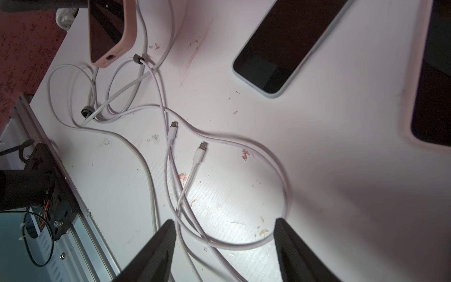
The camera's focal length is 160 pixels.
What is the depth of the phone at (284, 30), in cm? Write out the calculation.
Real span ~ 7.5 cm
Edges: (265, 15), (313, 52)
Span in the image = sqrt((313 - 265)**2 + (52 - 15)**2) = 61 px
Distance from the camera = focal length * real span / span in the image = 160 * 7.5 / 61 = 19.7 cm
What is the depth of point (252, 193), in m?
0.180
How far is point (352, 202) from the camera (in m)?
0.147
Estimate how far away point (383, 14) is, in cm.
16.2
